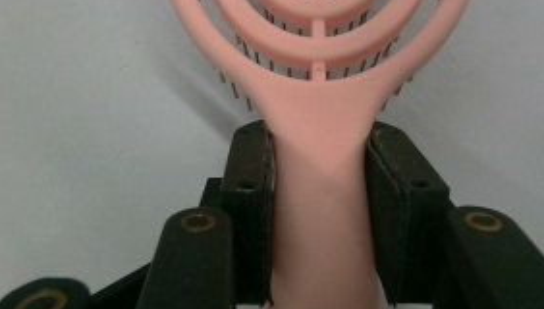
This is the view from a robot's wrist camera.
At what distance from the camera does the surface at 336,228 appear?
The distance between the lens and the surface at 336,228 is 76 mm.
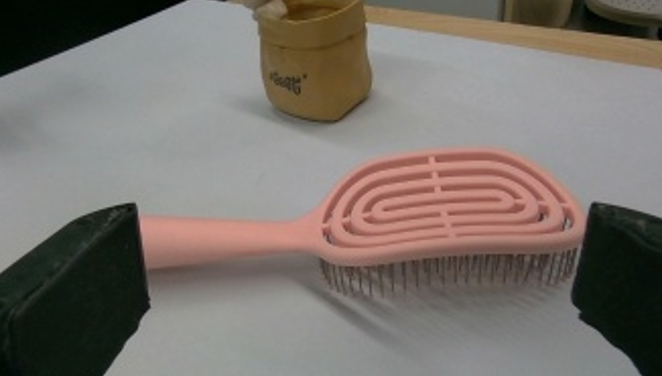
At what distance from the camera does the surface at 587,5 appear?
The distance between the lens and the surface at 587,5 is 1725 mm.
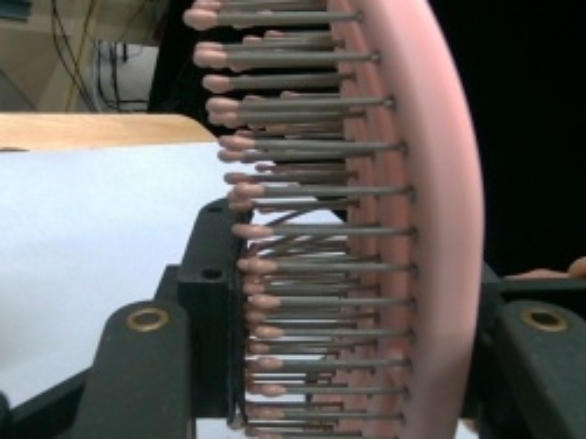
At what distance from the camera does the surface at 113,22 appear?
The distance between the lens and the surface at 113,22 is 1517 mm.
